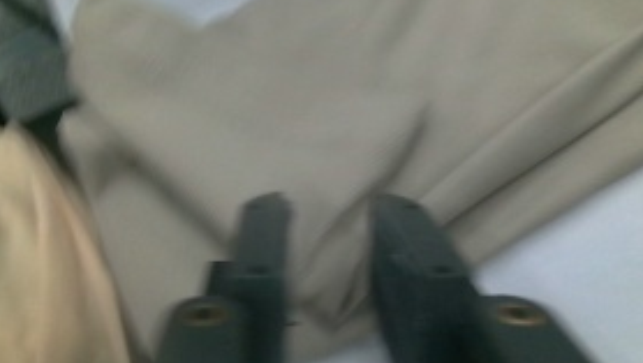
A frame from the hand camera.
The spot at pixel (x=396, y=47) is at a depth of 6.2 inches.
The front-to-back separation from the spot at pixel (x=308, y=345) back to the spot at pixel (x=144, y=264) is 1.6 inches.
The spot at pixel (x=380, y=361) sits 3.9 inches from the camera.
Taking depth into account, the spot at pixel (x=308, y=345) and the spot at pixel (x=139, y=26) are 5.3 inches apart.
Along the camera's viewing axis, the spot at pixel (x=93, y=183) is 6.2 inches out.
